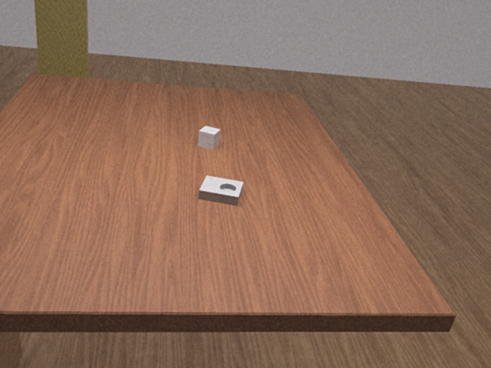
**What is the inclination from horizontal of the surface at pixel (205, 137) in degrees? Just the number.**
90

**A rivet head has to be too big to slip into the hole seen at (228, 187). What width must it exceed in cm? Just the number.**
2.7

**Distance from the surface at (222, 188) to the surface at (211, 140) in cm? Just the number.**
17.5

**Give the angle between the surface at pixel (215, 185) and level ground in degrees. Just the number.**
0

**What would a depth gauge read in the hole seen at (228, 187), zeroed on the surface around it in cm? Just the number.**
0.9

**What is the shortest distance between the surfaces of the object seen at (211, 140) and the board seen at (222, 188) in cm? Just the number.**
14.6

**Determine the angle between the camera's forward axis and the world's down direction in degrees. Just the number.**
63

